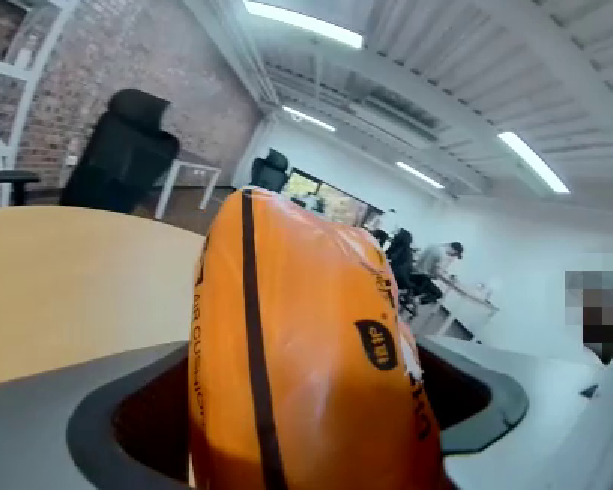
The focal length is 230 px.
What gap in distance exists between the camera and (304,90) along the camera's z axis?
358.1 centimetres

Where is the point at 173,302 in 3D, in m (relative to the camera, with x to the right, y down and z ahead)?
(-0.271, 0.122, 0.427)

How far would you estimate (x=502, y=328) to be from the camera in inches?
104.02

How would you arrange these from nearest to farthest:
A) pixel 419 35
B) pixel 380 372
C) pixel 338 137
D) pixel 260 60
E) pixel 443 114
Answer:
pixel 380 372
pixel 419 35
pixel 443 114
pixel 260 60
pixel 338 137

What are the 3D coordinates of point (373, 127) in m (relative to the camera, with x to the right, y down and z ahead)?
(1.305, -2.286, 3.970)

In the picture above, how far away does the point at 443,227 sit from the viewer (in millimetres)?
4864

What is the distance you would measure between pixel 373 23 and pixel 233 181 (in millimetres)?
4434

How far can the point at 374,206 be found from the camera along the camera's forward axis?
4.851 meters

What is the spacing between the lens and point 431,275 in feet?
9.020

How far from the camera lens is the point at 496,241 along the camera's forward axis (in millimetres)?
3277

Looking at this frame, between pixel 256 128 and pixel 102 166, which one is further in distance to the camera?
pixel 256 128

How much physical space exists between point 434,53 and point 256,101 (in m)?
3.934

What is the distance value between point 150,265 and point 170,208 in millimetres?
2589

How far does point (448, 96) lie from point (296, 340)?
3285mm

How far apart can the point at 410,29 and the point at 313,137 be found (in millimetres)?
3268

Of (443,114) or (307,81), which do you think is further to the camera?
(307,81)

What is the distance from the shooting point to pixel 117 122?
706mm

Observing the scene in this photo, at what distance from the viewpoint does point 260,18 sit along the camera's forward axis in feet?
6.427

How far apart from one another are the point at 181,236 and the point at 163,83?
251.4cm

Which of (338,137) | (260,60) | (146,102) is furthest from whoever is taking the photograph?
(338,137)

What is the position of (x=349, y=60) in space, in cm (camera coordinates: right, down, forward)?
(50.1, -215.7, 215.7)

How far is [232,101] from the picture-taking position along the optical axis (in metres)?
3.549

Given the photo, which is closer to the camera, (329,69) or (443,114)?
(443,114)
